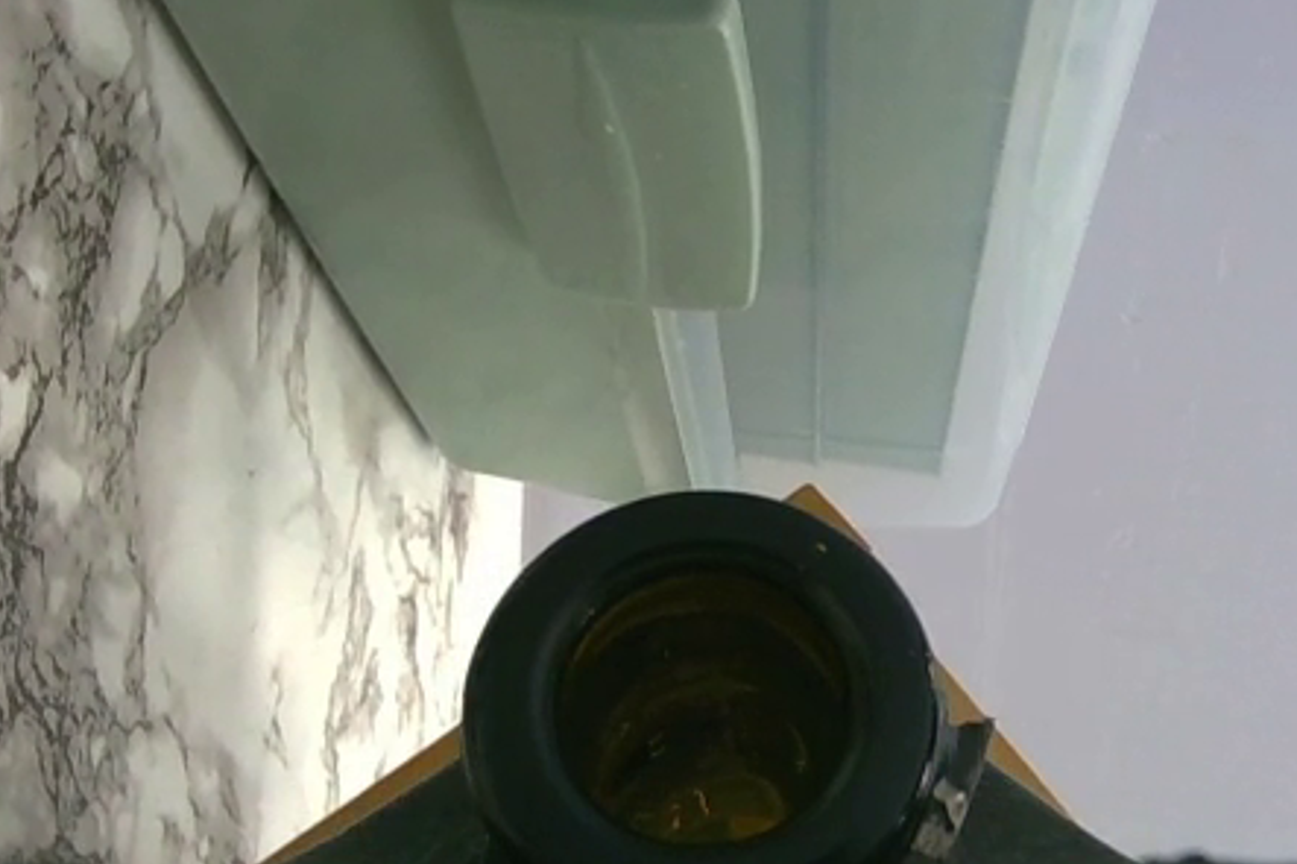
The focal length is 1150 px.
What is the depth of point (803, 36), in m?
0.23
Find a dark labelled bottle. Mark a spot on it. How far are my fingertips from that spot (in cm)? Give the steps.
Where the fingertips would meet: at (745, 663), depth ~ 14.9 cm
Dark labelled bottle: at (695, 678), depth ~ 9.0 cm
Forward = object depth - fingertip depth = 9.0 - 14.9 = -5.9 cm
Right of the fingertips ~ -0.2 cm
Down from the fingertips ~ -0.7 cm
Total distance = sqrt(forward**2 + right**2 + down**2) = sqrt((-5.9)**2 + (-0.2)**2 + (-0.7)**2) = 5.9 cm
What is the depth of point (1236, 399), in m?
0.54
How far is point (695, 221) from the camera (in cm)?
25.3
